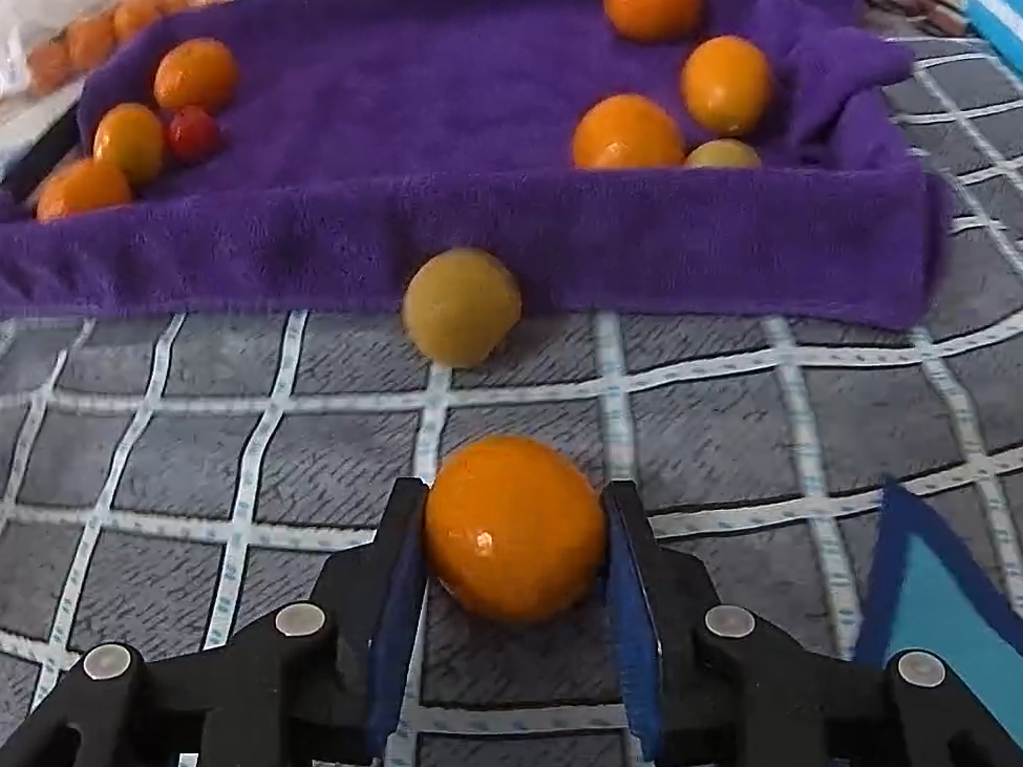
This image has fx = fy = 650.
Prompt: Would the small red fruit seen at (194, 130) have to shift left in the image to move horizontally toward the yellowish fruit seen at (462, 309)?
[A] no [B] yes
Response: A

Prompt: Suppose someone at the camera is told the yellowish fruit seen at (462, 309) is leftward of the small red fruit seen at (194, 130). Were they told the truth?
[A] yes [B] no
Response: B

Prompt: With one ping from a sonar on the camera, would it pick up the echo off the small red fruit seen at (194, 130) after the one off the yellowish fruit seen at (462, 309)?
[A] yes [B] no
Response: A

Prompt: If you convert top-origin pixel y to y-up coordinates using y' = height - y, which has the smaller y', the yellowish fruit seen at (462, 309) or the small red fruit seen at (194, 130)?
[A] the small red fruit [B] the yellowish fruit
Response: B

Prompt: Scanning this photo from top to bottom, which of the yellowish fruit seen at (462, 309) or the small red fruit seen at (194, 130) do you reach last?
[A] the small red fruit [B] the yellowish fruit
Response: B

